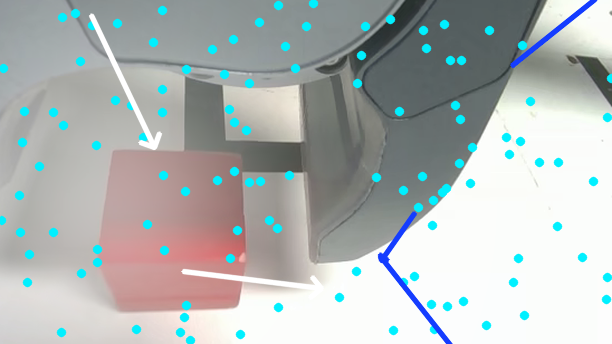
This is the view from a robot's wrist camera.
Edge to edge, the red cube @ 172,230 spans 1.6 inches.
